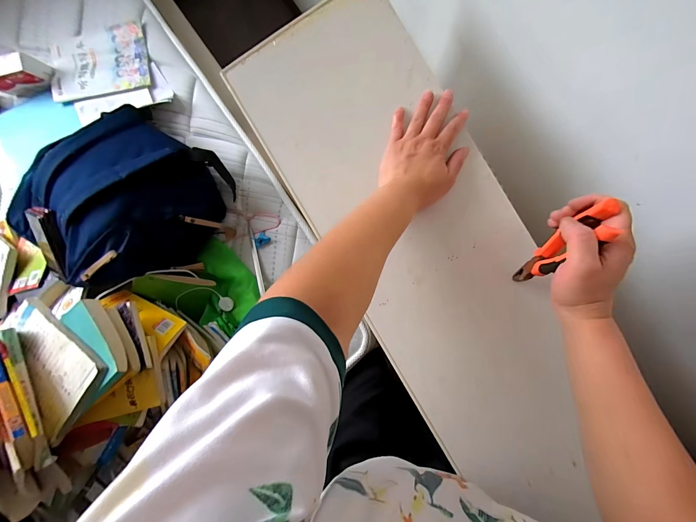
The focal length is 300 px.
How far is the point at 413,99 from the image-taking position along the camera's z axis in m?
0.422

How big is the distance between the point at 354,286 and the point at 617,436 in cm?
27.1

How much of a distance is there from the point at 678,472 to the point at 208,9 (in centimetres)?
154.3

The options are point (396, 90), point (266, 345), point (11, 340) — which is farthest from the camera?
point (11, 340)

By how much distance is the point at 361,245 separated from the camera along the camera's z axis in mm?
280

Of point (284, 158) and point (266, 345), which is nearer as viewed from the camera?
point (266, 345)

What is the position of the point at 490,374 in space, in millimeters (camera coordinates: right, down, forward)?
(209, 166, 436)

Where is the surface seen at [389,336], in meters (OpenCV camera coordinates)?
(0.061, 0.111, 0.434)

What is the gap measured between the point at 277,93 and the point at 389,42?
0.580 ft

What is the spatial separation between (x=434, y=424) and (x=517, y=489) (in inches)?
5.77

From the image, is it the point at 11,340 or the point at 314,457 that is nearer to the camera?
the point at 314,457

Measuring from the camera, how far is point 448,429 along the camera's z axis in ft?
1.413

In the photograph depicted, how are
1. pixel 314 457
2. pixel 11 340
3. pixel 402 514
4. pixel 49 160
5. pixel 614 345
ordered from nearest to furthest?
1. pixel 314 457
2. pixel 402 514
3. pixel 614 345
4. pixel 11 340
5. pixel 49 160

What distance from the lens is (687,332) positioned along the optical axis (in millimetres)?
500

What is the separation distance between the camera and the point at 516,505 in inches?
16.44

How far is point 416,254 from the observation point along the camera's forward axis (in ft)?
1.387

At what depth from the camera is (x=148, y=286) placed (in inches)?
28.07

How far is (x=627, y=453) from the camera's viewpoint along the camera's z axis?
25.9 cm

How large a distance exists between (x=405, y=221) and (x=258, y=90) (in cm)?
29.8

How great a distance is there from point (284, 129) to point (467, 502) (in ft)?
1.648

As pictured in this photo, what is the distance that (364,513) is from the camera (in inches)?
7.63

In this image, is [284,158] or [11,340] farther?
[11,340]

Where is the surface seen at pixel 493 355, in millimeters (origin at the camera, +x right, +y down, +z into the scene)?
(213, 138, 435)
